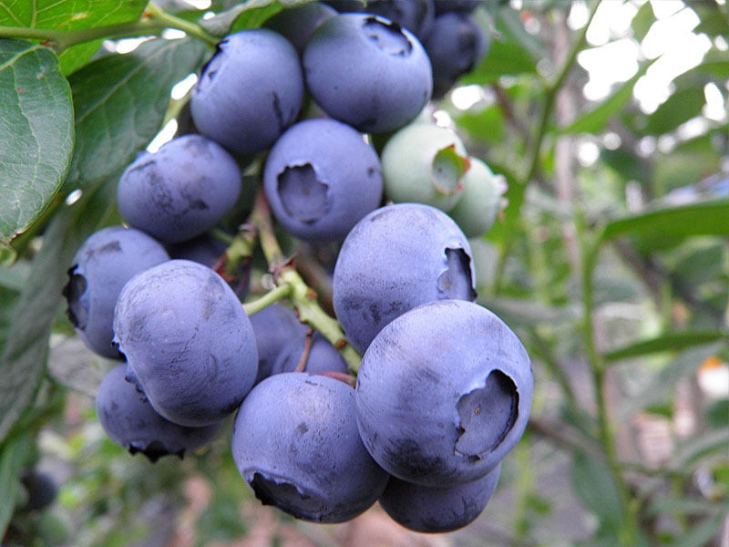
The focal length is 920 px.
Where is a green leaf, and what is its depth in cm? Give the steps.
Pixel: (124, 104)
Endpoints: (64, 186), (186, 38)
Size in pixels = √((186 - 64)² + (186 - 38)²) = 192 px
Physical size ≈ 2.2 cm
Distance = focal length · physical size / size in pixels = 920 · 2.2 / 192 = 10.5 cm
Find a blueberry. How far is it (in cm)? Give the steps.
Pixel: (444, 393)
Endpoints: (402, 479), (486, 309)
Size in pixels = √((486 - 402)² + (479 - 309)²) = 190 px
Physical size ≈ 1.7 cm
Distance = focal length · physical size / size in pixels = 920 · 1.7 / 190 = 8.2 cm
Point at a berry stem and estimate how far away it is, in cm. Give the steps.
Pixel: (299, 286)
Endpoints: (253, 206), (355, 374)
Size in pixels = √((355 - 253)² + (374 - 206)²) = 197 px
Physical size ≈ 2.0 cm
Distance = focal length · physical size / size in pixels = 920 · 2.0 / 197 = 9.3 cm
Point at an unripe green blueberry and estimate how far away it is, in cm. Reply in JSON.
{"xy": [425, 166], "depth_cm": 10.2}
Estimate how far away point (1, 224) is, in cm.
8.3
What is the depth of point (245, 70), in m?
0.100
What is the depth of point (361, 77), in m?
0.102
